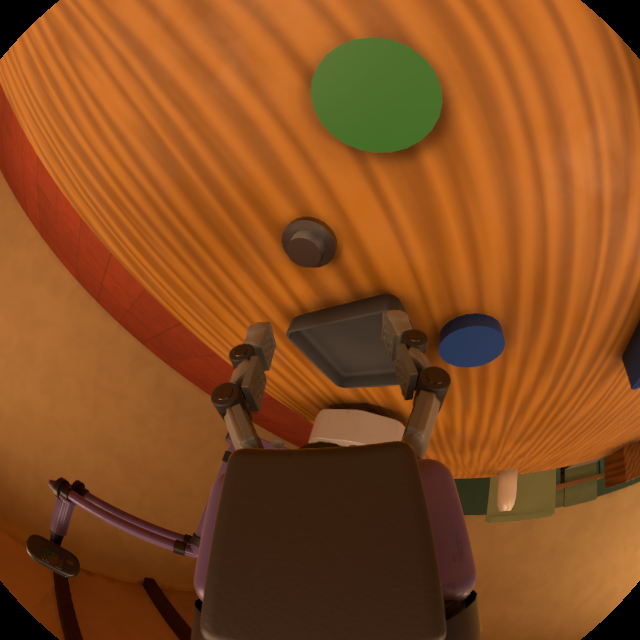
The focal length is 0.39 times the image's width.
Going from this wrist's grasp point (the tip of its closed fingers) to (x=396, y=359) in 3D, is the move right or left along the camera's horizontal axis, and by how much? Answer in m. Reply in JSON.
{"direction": "right", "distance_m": 0.031}

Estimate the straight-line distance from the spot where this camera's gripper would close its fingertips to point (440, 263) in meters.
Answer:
0.084

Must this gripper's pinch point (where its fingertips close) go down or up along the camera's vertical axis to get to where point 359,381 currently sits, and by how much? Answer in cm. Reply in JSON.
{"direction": "down", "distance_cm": 5.4}

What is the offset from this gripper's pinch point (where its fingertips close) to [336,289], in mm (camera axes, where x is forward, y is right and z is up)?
(51, 8, 32)

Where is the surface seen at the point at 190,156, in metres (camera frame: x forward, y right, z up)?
(0.122, -0.084, 0.106)

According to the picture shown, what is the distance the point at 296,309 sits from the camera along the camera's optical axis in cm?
21.2

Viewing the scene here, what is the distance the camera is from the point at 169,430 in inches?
124.80

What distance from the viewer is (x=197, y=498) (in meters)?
3.139

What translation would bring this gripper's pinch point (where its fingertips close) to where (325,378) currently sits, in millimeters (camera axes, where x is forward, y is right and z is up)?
(167, 3, -61)

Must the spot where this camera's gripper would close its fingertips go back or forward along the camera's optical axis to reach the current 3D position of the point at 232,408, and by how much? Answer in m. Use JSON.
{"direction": "back", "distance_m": 0.044}

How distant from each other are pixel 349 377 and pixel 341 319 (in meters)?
0.108

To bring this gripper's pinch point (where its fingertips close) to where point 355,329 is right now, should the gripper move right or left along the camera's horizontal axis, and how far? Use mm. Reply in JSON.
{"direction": "right", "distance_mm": 25}

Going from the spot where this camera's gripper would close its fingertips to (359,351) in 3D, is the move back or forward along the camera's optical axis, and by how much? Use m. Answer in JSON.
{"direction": "forward", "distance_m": 0.098}

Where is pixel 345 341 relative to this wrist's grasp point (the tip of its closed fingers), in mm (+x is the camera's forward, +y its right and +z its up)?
(92, 19, -10)

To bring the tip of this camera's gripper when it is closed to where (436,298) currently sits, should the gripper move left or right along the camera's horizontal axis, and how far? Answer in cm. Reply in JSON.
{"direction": "right", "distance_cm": 7.7}

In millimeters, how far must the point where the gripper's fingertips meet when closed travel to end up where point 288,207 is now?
82

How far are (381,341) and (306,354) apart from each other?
69 millimetres

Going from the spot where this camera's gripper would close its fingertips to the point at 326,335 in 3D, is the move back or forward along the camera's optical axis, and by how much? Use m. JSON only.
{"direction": "forward", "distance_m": 0.093}

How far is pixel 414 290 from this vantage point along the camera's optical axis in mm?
161

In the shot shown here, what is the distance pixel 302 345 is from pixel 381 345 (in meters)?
0.070
